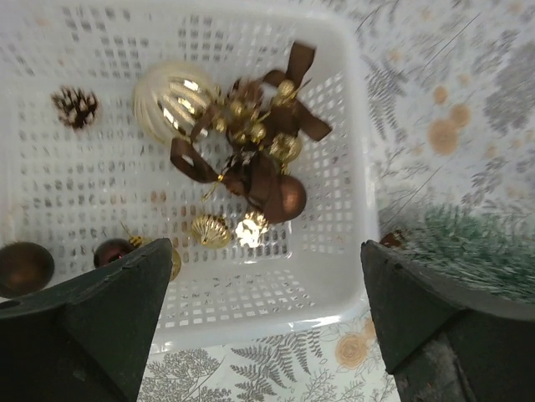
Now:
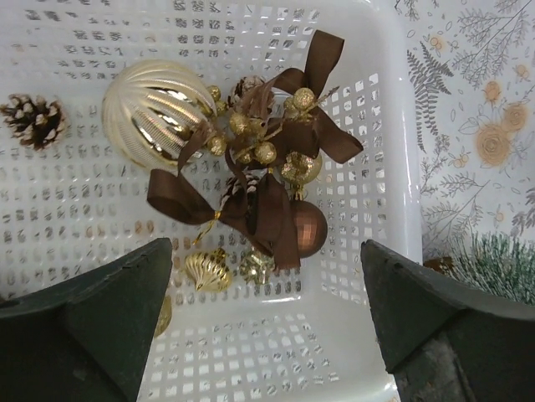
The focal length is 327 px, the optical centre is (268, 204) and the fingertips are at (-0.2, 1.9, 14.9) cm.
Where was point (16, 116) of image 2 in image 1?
[65, 102]
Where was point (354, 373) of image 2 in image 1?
[325, 300]
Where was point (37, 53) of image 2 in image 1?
[77, 55]
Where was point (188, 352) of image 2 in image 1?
[196, 297]
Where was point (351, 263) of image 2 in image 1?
[327, 227]
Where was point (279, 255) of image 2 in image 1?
[268, 212]
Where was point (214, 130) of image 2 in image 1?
[218, 111]
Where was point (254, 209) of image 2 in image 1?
[249, 176]
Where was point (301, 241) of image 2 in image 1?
[285, 203]
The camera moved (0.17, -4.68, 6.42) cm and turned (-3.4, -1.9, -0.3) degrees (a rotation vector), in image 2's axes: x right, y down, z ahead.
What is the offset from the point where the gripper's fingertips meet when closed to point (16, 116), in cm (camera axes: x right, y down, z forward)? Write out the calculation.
Same point in image 1: (65, 102)
Lens distortion: small
Corrected for the turn = (65, 102) rotated by (3.4, 1.9, 0.3) degrees = (76, 82)
Disparity in x = 76 − 16 = 60 px
Pixels from centre = 76 − 268 = -192 px
Depth = (focal length × move right − pixels from centre × move ahead) ÷ disparity = (327 × 0.17 − (-192) × 6.42) ÷ 60 = (55.59 − (-1232.64)) ÷ 60 = 1288.23 ÷ 60 = 21.5 cm
Right of the camera ≈ -16.8 cm
Down from the camera ≈ -5.8 cm
Offset = (right, down, depth) − fingertips = (-16.8, -5.8, 21.5) − (-0.2, 1.9, 14.9) = (-16.6, -7.7, 6.6) cm
Between the fingers? no
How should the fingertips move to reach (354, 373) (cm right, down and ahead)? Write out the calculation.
Same point in image 1: (325, 300)
Lens distortion: small
Corrected for the turn = (325, 300) rotated by (3.4, 1.9, 0.3) degrees = (335, 280)
Disparity in y = 280 − 373 = -93 px
Pixels from centre = 280 − 204 = 76 px
Depth = (focal length × move down − pixels from centre × move ahead) ÷ disparity = (327 × (-4.68) − 76 × 6.42) ÷ (-93) = (-1530.36 − 487.92) ÷ (-93) = -2018.28 ÷ (-93) = 21.7 cm
Right of the camera ≈ 5.7 cm
Down from the camera ≈ 11.4 cm
Offset = (right, down, depth) − fingertips = (5.7, 11.4, 21.7) − (-0.2, 1.9, 14.9) = (5.9, 9.5, 6.8) cm
Between the fingers? no
